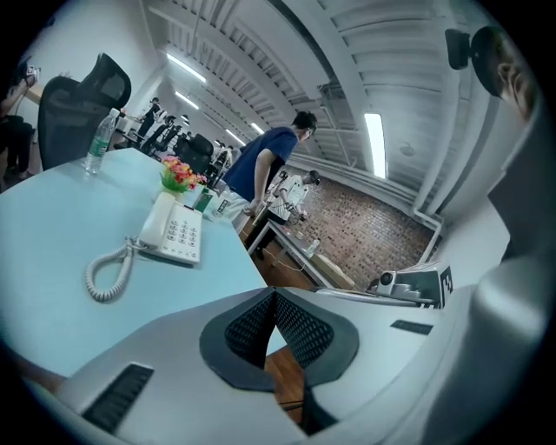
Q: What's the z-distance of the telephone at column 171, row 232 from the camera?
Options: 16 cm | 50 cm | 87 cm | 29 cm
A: 29 cm
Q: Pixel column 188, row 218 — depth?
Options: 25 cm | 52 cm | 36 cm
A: 36 cm
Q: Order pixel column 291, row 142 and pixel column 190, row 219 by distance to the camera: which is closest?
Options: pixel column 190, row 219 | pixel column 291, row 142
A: pixel column 190, row 219
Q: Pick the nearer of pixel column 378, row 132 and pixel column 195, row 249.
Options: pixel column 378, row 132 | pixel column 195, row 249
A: pixel column 195, row 249
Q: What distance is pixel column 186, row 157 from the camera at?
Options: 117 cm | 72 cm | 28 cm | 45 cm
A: 117 cm
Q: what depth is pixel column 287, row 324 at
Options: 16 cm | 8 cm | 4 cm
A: 8 cm
